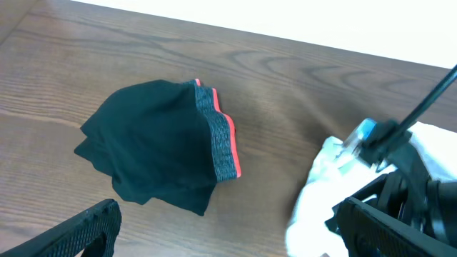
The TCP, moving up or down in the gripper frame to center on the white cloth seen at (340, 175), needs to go 0.200 m down.
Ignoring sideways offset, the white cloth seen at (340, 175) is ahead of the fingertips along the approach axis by 0.285 m.
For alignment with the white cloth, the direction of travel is right.
